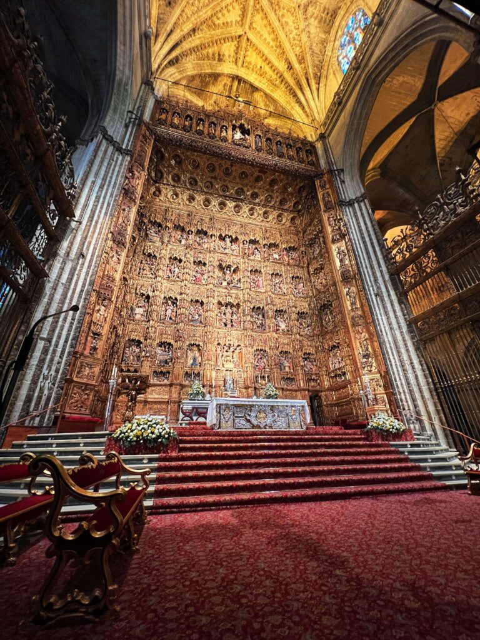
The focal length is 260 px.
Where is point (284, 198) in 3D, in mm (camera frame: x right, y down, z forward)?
(3009, -8301, 18047)

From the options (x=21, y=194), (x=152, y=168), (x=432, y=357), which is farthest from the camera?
(x=152, y=168)

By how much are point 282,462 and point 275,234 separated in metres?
14.8

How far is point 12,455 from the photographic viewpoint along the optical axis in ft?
17.7

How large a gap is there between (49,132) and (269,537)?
35.3ft

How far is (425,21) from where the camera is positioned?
1120cm

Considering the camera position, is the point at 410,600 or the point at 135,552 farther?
the point at 135,552

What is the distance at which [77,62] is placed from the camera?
12805 millimetres

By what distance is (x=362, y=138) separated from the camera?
1549cm

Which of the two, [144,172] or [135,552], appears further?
[144,172]

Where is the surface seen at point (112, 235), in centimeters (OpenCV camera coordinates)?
(-517, -340, 1069)

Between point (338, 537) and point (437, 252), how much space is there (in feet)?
37.5

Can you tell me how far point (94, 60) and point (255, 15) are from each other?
605 inches

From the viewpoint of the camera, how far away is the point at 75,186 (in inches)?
386

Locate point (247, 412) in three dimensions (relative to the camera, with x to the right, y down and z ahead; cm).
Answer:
(23, 293, 841)

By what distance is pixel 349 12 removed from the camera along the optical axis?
1764 cm

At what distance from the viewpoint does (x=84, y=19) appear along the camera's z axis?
11883mm

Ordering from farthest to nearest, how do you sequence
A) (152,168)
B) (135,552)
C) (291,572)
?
1. (152,168)
2. (135,552)
3. (291,572)

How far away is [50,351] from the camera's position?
805cm

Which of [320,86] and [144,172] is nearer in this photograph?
[144,172]

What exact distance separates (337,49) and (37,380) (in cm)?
2675

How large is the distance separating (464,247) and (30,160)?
1421cm

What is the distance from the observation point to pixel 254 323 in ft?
47.8
